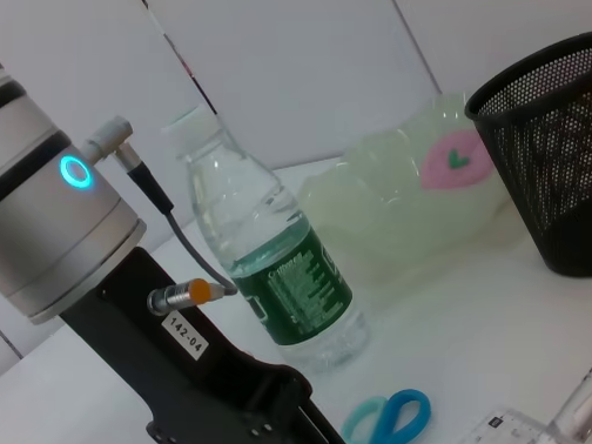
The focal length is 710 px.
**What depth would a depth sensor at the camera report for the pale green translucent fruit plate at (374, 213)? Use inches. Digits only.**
23.4

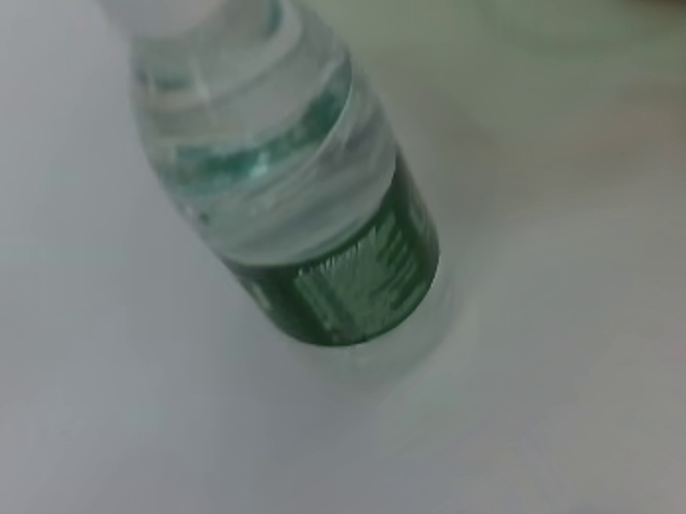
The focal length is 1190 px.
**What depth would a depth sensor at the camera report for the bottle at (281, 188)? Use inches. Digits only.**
11.5

